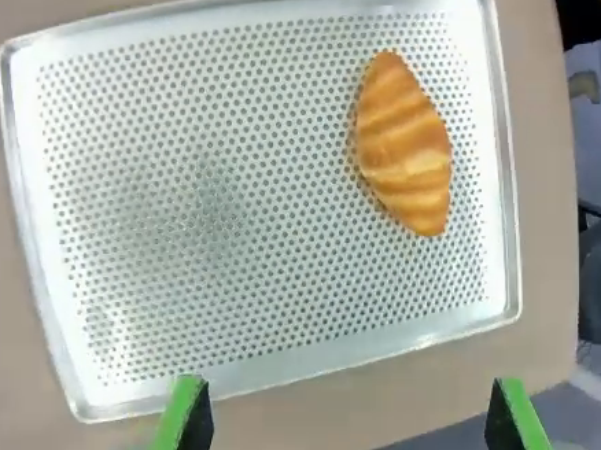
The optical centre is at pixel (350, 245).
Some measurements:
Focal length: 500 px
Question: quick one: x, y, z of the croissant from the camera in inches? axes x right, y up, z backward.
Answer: 1.4, 2.9, -13.7

